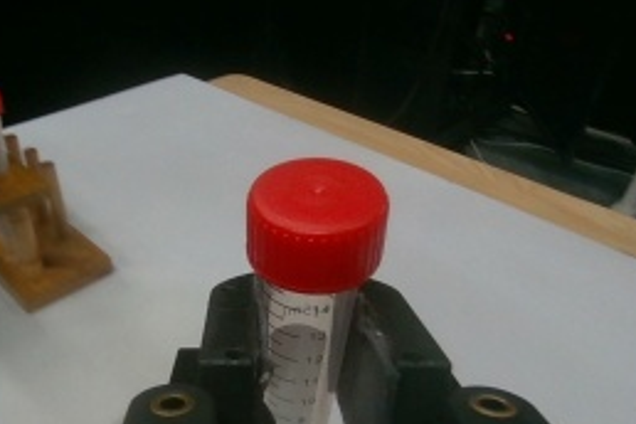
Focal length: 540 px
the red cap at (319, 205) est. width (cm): 2
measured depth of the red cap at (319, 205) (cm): 8
